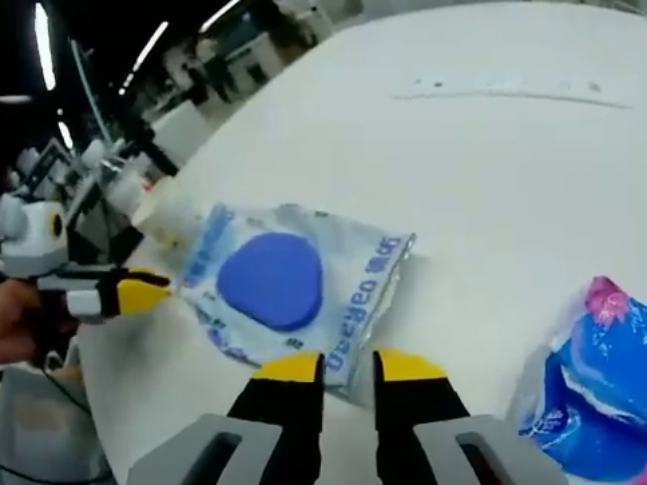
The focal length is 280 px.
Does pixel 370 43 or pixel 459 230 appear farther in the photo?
pixel 370 43

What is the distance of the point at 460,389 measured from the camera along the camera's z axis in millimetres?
116

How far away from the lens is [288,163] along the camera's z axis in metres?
0.329

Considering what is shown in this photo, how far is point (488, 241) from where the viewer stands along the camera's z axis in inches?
6.09

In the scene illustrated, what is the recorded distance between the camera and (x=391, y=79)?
353mm

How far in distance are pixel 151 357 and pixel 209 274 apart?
0.117m

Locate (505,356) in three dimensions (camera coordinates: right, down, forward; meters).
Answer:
(0.091, 0.059, 0.114)

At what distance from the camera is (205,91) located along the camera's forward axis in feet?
11.986

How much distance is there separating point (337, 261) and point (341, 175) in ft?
0.341

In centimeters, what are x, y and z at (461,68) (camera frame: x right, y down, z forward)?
(18.2, -23.0, 29.2)

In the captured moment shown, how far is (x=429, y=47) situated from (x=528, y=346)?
19.15 inches

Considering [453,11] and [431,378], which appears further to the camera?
[453,11]

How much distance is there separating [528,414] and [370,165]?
232mm

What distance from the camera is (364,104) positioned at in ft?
1.107

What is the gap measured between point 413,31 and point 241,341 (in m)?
0.673

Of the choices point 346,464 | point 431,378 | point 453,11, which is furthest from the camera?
point 453,11

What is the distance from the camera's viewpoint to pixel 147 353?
248 mm

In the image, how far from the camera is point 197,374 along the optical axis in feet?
0.658

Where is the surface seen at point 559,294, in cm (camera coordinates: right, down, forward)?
(12.7, 3.1, 11.3)

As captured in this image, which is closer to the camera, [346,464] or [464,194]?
[346,464]

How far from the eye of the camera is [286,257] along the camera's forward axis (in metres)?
0.214

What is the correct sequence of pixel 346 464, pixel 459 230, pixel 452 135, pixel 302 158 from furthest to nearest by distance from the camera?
pixel 302 158, pixel 452 135, pixel 459 230, pixel 346 464

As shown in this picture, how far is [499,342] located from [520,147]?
0.518 ft
